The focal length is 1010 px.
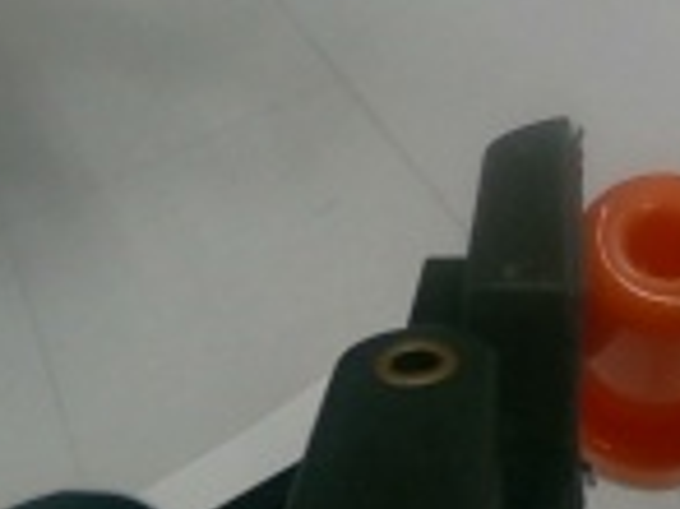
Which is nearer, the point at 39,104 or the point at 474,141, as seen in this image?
the point at 474,141

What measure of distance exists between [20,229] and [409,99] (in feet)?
0.33

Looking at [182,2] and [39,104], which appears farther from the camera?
[182,2]

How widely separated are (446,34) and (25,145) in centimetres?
11.8

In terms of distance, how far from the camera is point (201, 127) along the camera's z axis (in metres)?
0.28

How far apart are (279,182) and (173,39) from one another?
0.08m

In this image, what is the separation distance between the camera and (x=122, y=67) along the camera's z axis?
31.3cm

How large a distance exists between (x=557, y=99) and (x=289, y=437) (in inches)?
4.35

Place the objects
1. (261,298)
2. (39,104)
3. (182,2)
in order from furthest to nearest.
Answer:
(182,2) → (39,104) → (261,298)

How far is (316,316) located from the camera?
0.746 feet

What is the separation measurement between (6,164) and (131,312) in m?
0.07

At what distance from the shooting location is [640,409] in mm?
91

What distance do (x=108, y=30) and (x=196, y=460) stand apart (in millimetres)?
168

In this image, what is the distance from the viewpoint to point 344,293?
230mm

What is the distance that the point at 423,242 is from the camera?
234mm

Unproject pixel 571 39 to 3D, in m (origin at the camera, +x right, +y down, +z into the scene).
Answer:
(0.064, -0.060, 0.272)

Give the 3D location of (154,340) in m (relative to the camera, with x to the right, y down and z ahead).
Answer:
(-0.038, 0.018, 0.235)

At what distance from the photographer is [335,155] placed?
0.26 meters

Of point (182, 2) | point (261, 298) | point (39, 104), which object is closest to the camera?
point (261, 298)

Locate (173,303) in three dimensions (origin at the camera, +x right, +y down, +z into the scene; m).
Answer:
(-0.035, 0.010, 0.242)

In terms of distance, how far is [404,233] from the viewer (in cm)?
23.8

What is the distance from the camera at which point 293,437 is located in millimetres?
208

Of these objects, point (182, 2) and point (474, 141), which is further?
point (182, 2)
